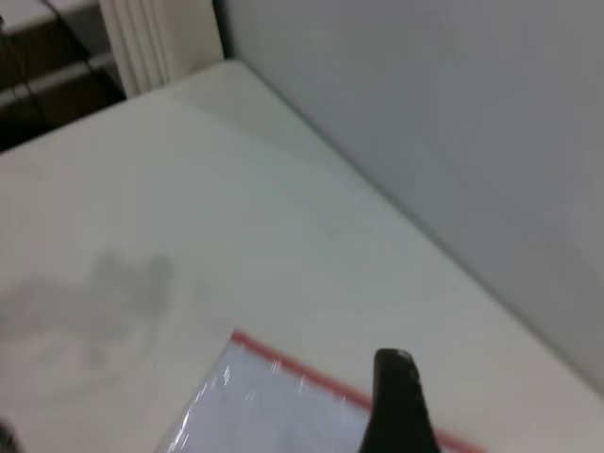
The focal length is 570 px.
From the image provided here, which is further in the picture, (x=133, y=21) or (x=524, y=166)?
(x=133, y=21)

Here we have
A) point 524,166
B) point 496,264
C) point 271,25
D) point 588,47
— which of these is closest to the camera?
point 588,47

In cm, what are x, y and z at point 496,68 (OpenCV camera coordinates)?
(18.5, -15.1, 53.5)

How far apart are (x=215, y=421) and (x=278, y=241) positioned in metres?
0.262

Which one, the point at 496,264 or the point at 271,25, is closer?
the point at 496,264

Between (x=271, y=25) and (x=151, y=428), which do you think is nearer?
(x=151, y=428)

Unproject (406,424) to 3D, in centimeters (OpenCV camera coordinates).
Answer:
(1.8, 3.2, 9.4)

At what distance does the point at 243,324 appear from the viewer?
738mm

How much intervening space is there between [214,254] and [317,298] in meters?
0.161

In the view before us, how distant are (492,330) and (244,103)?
1.806 feet

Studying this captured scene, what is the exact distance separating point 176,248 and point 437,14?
0.460 metres

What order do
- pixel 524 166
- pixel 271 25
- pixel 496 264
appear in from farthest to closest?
1. pixel 271 25
2. pixel 496 264
3. pixel 524 166

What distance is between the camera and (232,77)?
1.033 metres

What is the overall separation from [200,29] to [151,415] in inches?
26.82

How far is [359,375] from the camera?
2.266 feet

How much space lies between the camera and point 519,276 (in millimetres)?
680

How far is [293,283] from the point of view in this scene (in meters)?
0.771

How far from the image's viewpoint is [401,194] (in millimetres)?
814

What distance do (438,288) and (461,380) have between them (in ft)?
0.416

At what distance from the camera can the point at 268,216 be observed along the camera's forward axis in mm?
841

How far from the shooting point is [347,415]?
26.09 inches

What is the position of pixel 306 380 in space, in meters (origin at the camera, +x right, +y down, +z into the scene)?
(0.011, 0.179, 0.689)

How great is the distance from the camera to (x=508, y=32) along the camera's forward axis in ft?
1.643
